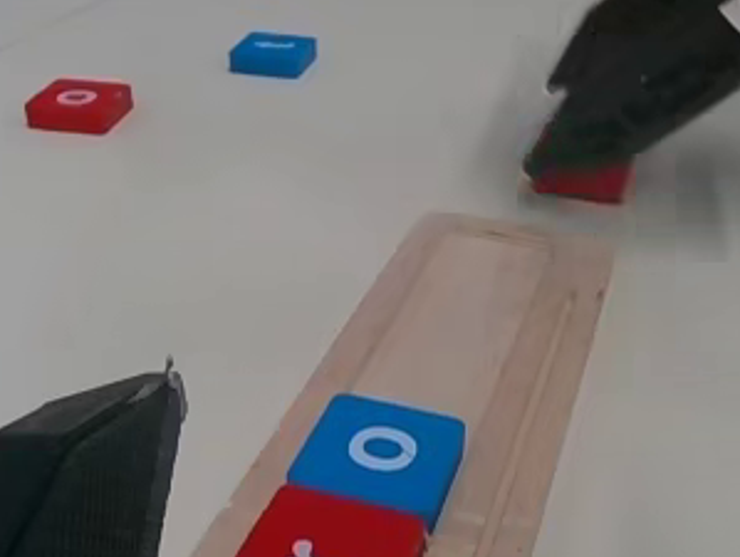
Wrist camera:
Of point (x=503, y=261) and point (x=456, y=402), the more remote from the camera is point (x=503, y=261).
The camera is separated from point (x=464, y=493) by 21.1cm.
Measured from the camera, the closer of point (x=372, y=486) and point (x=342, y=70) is point (x=372, y=486).
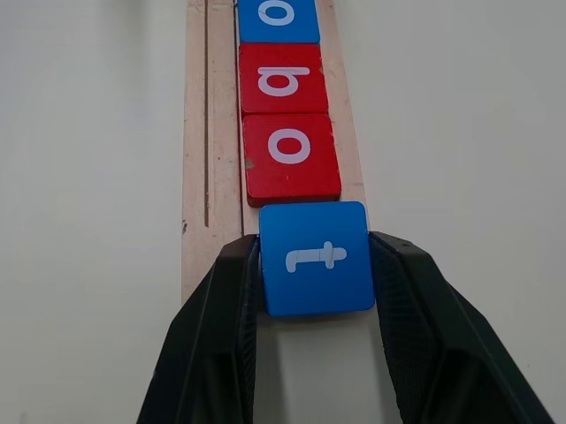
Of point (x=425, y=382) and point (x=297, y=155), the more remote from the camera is point (x=297, y=155).
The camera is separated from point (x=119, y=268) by 10.7cm.
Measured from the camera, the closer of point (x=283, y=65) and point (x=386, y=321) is point (x=386, y=321).
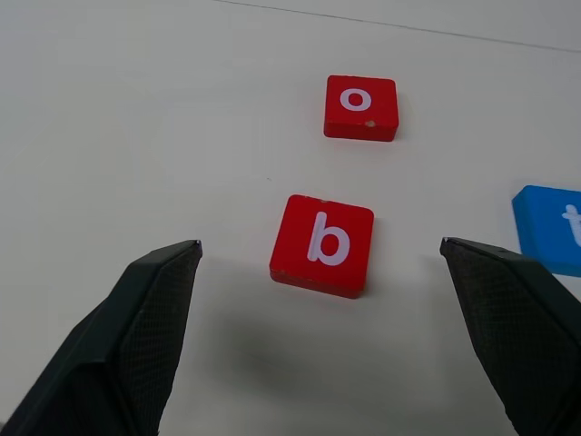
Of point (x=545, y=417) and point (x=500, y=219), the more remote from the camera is point (x=500, y=219).
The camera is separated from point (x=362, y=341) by 11.1cm.
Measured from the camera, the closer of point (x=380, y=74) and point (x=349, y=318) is point (x=349, y=318).
